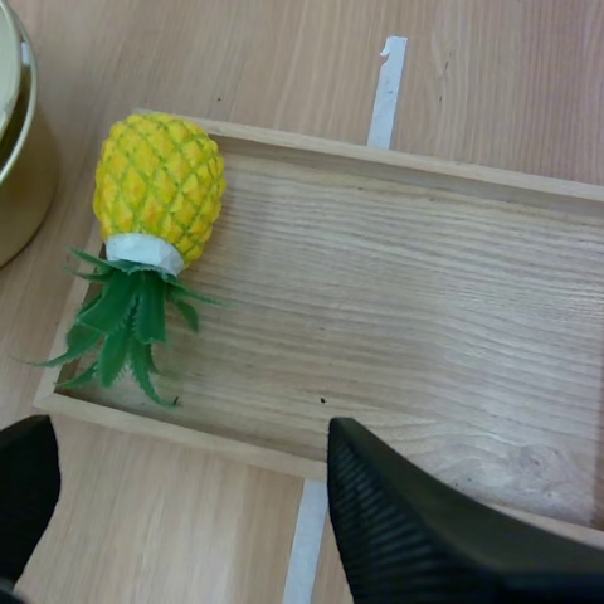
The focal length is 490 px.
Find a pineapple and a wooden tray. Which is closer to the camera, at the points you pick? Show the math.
Pineapple: at (161, 169), depth ≈ 19.8 cm
Wooden tray: at (449, 305), depth ≈ 23.2 cm
Comparison: 19.8 < 23.2
Answer: pineapple
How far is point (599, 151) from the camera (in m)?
0.26
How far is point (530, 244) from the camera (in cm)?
23.6
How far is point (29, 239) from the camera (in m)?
0.26
